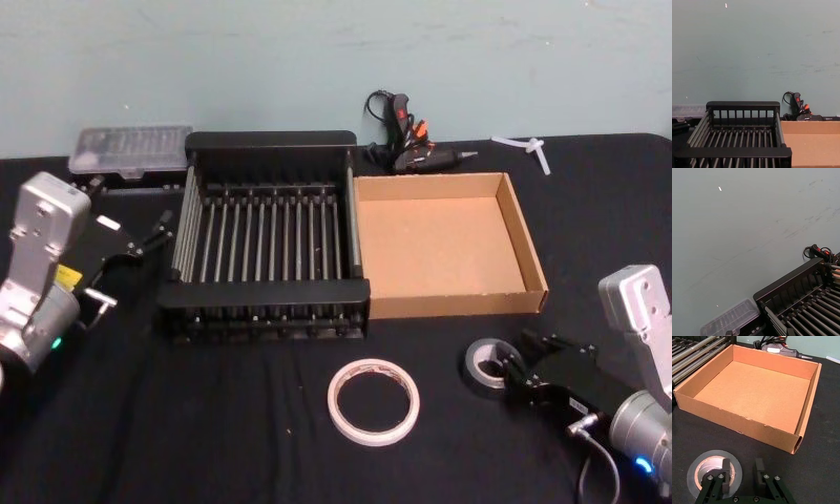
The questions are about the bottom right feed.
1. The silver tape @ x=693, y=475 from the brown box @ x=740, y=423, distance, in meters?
About 0.09 meters
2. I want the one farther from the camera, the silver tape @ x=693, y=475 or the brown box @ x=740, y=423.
The brown box
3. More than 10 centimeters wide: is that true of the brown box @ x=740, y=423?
Yes
